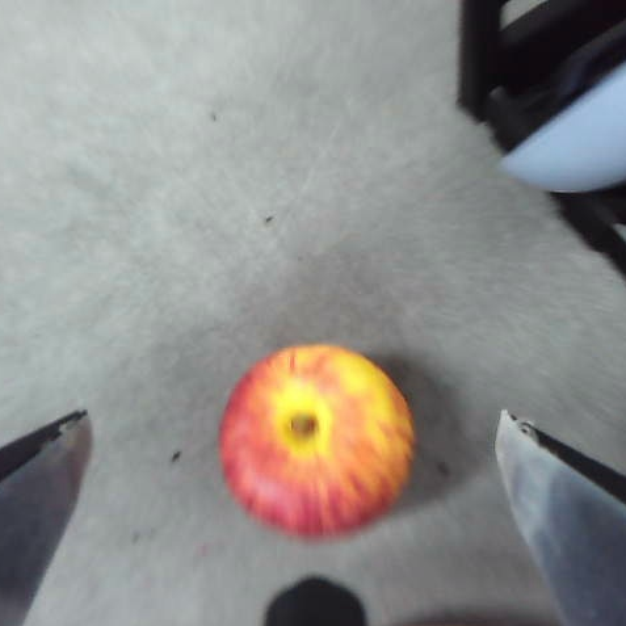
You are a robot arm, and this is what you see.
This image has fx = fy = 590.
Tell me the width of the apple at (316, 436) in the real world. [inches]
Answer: Somewhere near 2.7 inches.
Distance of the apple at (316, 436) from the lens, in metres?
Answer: Depth: 0.201 metres.
